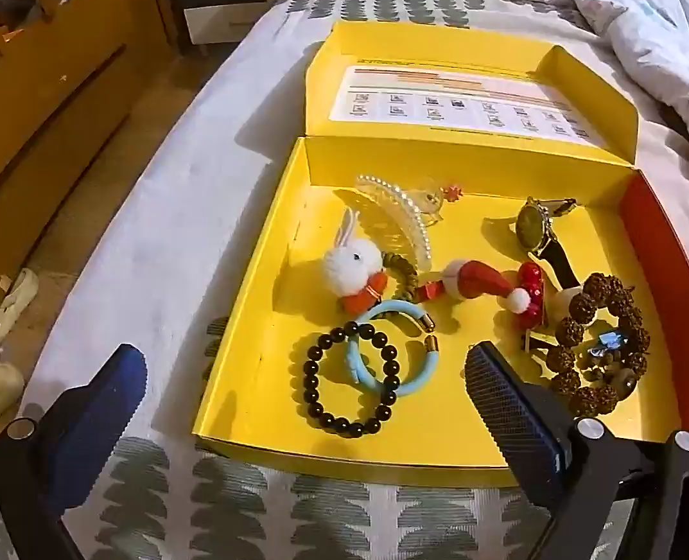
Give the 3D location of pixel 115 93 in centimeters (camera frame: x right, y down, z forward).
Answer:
(-67.0, -54.3, 93.6)

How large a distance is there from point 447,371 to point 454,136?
196 millimetres

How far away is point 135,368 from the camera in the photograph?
9.7cm

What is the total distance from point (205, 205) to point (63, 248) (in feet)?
2.665

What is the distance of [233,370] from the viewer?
21.5 cm

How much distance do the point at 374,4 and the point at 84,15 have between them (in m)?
0.708

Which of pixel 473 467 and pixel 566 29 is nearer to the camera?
pixel 473 467

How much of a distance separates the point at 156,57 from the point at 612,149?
155.7cm

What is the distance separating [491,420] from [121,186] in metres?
1.153

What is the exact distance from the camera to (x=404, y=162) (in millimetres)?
332

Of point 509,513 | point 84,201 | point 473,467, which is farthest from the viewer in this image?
point 84,201

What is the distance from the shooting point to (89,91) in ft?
2.644

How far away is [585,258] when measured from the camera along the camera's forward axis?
0.967 feet

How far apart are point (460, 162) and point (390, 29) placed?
27.4 cm

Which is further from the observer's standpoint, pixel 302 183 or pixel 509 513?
pixel 302 183

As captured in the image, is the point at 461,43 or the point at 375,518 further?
the point at 461,43

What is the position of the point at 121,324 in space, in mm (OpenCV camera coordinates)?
(-173, 39, 275)

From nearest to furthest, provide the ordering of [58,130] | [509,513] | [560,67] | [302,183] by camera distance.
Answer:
1. [509,513]
2. [302,183]
3. [560,67]
4. [58,130]

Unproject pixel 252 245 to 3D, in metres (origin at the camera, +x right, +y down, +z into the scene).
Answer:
(-0.073, -0.027, 0.307)

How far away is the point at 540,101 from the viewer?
1.267 feet

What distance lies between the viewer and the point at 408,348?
0.259 metres

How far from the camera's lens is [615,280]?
0.223 m

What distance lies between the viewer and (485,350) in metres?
0.107
